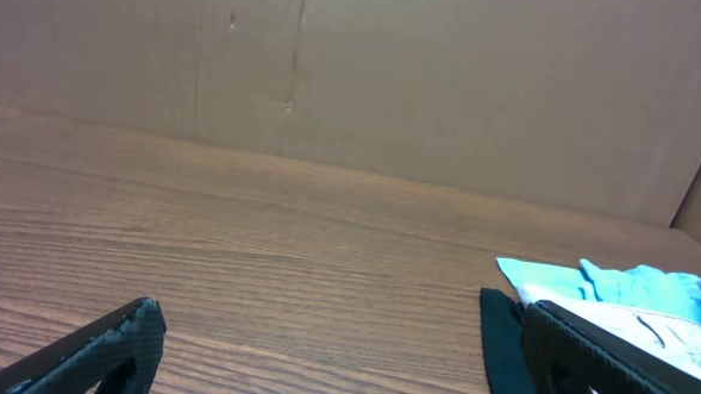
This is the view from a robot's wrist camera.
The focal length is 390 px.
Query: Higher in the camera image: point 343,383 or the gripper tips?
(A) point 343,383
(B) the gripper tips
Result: (B)
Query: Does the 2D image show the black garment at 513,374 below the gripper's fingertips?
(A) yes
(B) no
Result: (A)
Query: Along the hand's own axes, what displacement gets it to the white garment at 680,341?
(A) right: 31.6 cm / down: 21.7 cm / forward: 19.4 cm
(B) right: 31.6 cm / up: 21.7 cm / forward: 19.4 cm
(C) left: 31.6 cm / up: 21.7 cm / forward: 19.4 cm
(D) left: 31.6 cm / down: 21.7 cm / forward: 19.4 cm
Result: (A)
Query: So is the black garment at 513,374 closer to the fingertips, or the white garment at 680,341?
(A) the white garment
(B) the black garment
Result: (B)
